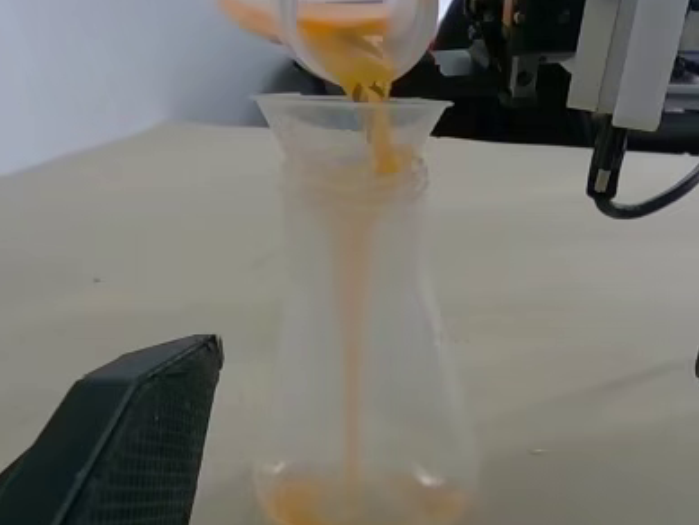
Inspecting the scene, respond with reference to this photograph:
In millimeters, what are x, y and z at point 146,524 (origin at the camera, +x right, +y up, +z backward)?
(-21, -27, -73)

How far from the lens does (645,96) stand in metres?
0.22

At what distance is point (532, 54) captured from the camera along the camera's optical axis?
9.32 inches

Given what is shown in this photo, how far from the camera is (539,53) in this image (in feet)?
0.78

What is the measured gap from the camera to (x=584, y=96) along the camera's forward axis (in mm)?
224

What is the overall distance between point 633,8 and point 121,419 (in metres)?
0.20

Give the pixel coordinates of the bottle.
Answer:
(362, 373)

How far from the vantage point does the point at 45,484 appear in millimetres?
63

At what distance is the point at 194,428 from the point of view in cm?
9.2

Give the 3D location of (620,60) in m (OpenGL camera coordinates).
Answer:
(0.084, 0.063, -0.217)

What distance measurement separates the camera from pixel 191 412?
0.09 metres

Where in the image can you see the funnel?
(353,124)

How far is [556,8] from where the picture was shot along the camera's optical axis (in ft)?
0.76
